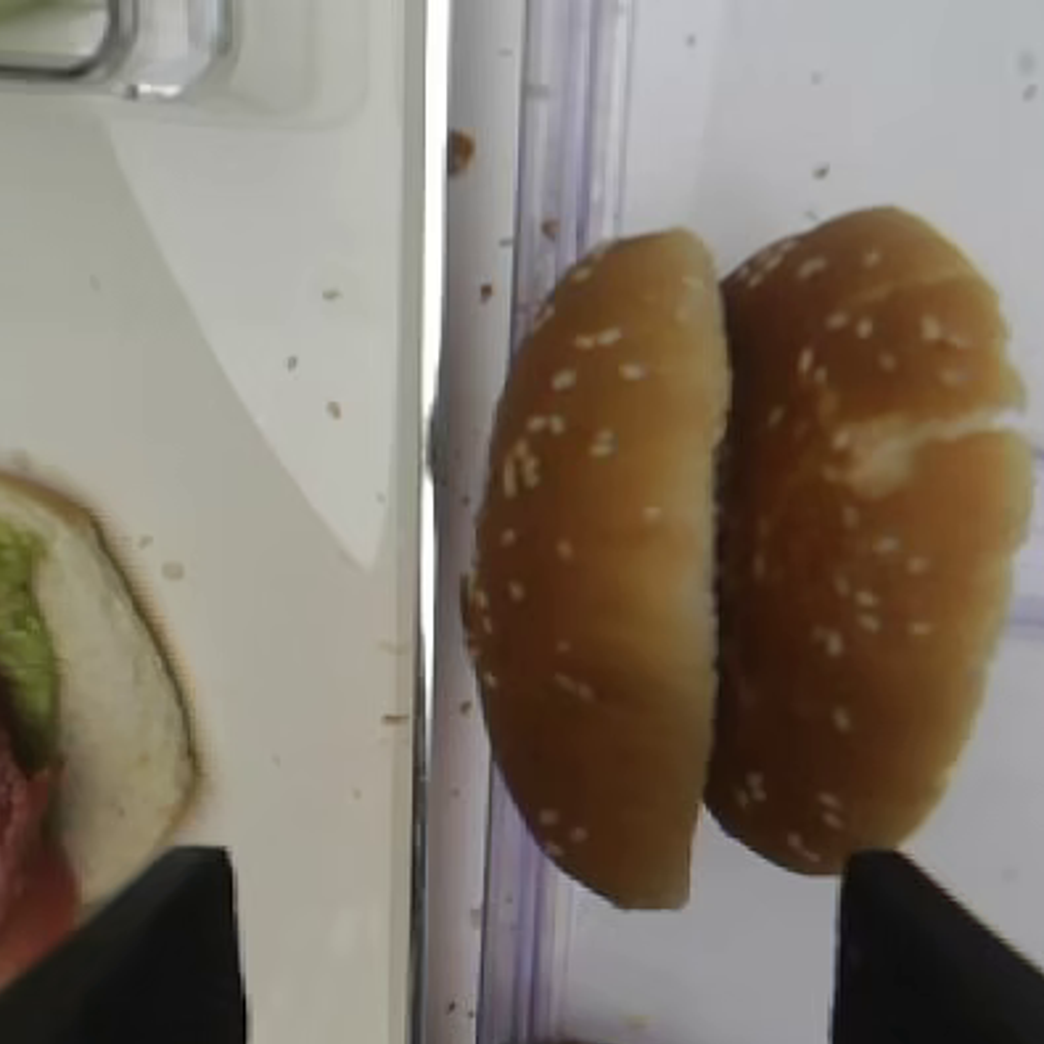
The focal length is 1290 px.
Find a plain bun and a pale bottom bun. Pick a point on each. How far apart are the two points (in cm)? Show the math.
Plain bun: at (590, 606), depth ~ 14.4 cm
Pale bottom bun: at (125, 746), depth ~ 24.4 cm
Offset across the image ~ 8.8 cm
Depth offset = 24.4 - 14.4 = 10.0 cm
Distance = sqrt(offset across the image**2 + depth offset**2) = sqrt(8.8**2 + 10.0**2) = 13.3 cm
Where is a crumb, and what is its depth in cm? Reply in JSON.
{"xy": [461, 146], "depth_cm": 22.2}
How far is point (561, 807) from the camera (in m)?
0.158
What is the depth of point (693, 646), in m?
0.143
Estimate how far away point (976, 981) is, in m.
0.092
